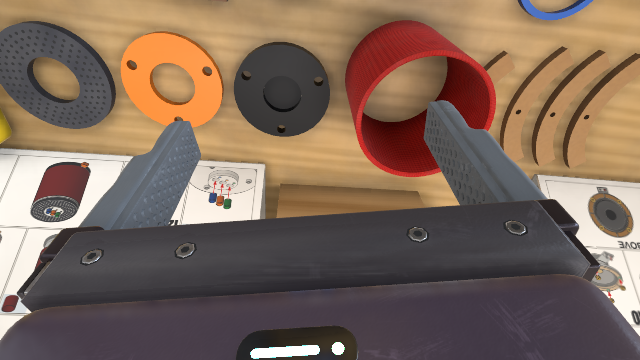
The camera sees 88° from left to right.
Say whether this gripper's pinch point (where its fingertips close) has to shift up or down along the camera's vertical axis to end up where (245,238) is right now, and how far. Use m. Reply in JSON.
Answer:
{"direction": "down", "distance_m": 0.037}

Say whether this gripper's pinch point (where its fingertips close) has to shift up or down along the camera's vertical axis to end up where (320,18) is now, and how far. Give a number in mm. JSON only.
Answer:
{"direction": "up", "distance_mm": 135}

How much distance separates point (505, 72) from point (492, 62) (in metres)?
0.018

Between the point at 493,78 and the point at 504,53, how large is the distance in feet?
0.085

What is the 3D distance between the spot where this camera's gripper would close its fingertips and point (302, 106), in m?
0.219

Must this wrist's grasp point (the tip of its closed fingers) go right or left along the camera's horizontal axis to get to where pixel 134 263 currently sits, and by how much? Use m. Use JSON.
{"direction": "left", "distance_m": 0.035}

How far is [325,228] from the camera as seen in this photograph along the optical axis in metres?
0.075

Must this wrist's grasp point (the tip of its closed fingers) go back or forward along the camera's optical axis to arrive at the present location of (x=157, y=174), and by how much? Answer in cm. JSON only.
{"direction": "back", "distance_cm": 3.8}

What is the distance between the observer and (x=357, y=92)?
28.9cm

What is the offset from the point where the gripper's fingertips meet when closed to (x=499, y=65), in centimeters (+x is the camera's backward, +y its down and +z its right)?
(-19.1, -9.6, 19.4)

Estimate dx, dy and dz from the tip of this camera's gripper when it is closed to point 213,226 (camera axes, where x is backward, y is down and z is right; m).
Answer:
(0.084, 0.035, -0.020)

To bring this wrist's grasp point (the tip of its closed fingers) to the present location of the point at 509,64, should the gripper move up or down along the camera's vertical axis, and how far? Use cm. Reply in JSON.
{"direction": "up", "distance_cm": 9.7}

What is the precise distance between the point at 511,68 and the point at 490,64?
2.2cm

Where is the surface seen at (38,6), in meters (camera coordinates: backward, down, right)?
(-0.318, -0.165, -0.267)

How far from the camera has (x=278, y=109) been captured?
0.380m

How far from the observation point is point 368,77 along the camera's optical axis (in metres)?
0.275

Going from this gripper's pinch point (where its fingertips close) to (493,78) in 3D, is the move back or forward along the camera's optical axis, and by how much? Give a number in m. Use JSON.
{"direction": "forward", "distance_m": 0.199}

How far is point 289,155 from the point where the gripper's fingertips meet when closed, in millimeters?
264

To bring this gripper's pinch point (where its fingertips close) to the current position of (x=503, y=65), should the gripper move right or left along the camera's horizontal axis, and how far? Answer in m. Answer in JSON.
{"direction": "right", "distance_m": 0.199}

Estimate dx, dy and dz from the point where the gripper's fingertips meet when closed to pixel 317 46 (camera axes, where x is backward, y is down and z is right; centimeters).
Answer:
(-18.4, -11.4, 0.2)
